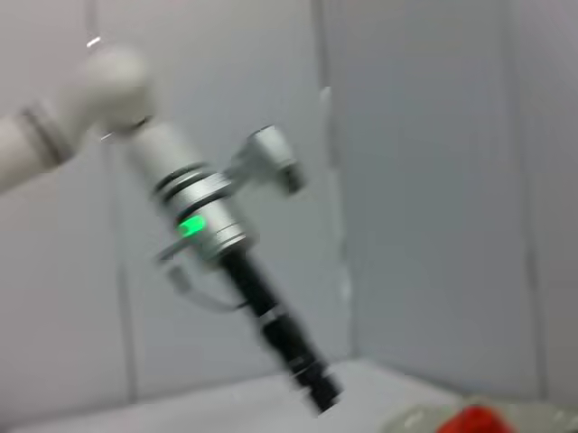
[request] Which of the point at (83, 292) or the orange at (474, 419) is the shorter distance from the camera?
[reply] The orange at (474, 419) is nearer.
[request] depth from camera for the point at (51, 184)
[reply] Looks like 33.1 in.
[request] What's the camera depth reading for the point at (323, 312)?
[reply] It's about 40.8 in away.
